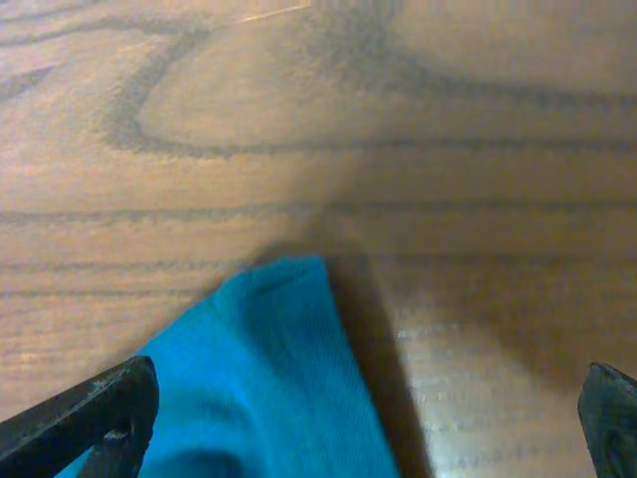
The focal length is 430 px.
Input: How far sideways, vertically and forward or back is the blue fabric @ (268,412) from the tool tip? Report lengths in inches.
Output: left by 1.2, then down by 1.2, then forward by 1.0
